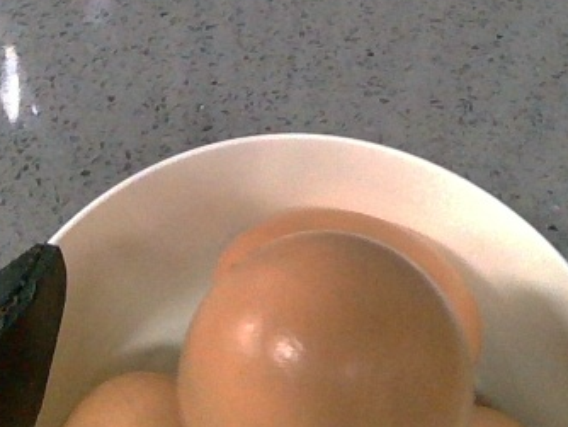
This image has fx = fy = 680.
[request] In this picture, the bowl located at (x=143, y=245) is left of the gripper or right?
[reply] Left.
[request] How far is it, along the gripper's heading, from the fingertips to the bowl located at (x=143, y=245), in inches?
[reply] 1.2 in.
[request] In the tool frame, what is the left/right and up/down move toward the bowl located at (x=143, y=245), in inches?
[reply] 1.4 in left, then 0.9 in down.
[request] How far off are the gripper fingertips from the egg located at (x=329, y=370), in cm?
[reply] 1.8 cm.
